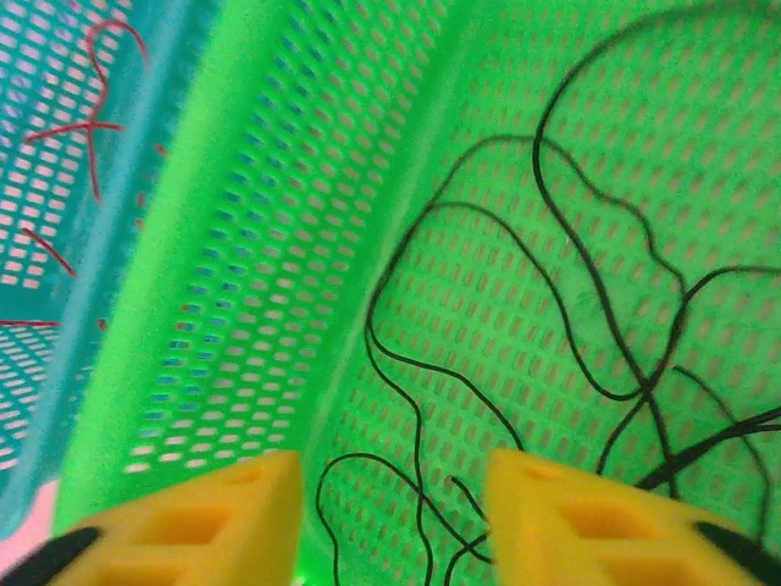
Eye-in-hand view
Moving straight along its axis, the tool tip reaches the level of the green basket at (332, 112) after 13.6 cm.
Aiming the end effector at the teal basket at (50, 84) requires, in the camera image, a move up.
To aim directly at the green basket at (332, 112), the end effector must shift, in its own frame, up.
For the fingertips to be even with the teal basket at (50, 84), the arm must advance 29.3 cm.
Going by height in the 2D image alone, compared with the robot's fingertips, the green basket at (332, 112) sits higher.
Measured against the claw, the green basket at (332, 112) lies left.
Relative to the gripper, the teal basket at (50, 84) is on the left.
